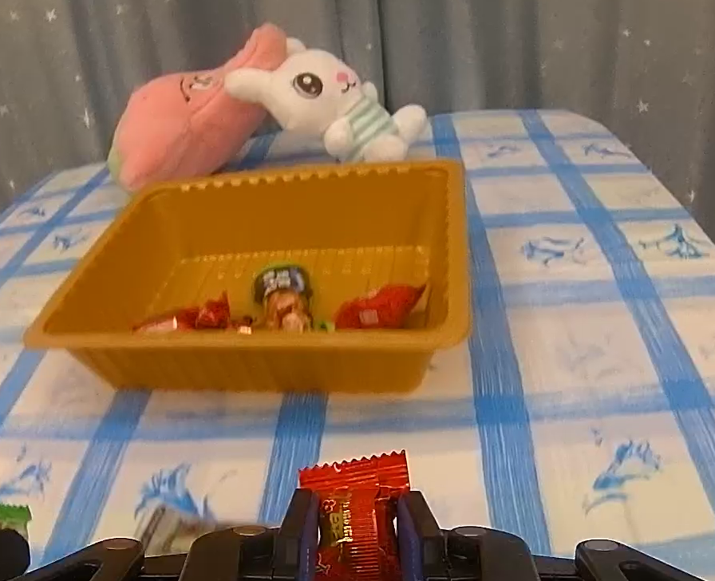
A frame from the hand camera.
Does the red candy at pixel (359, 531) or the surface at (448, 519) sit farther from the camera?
The surface at (448, 519)
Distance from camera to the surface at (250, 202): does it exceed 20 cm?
Yes
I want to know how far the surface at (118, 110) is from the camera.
83.1 cm
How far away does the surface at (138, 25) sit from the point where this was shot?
76.4 cm
